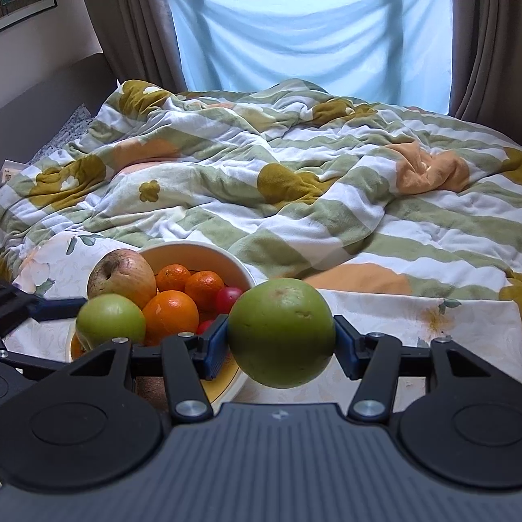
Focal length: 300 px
the depth move for the bowl near 194,255 to reach the large green apple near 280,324, relative to the camera, is closer
Moving the bowl near 194,255 over to the large green apple requires a horizontal shift in the frame to the right.
